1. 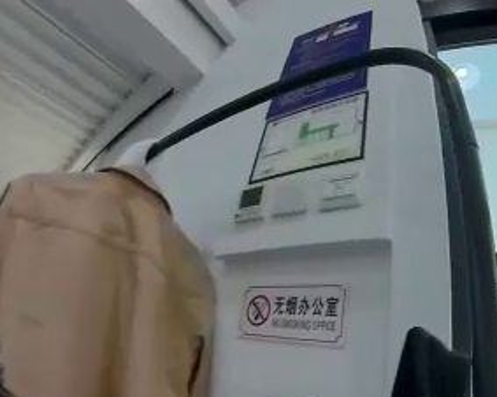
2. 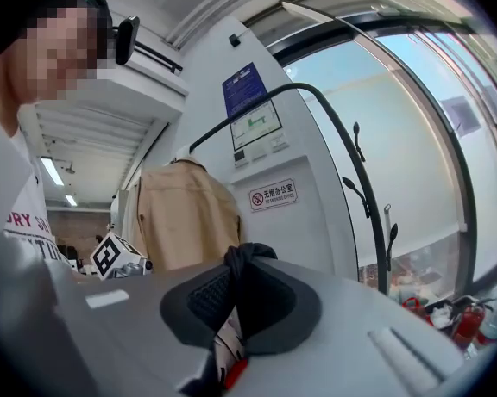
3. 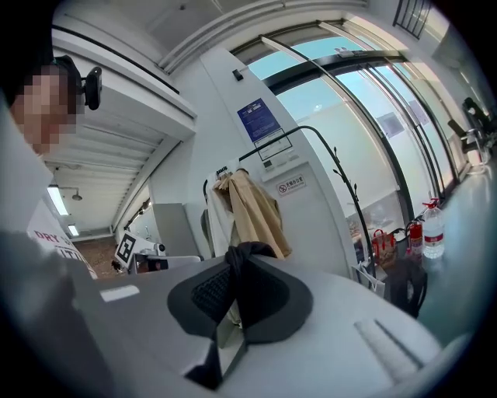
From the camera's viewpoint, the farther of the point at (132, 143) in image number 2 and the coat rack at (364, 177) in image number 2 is the point at (132, 143) in image number 2.
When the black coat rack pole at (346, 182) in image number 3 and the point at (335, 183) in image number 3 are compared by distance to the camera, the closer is the black coat rack pole at (346, 182) in image number 3.
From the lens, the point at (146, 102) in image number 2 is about 36.1 inches away.
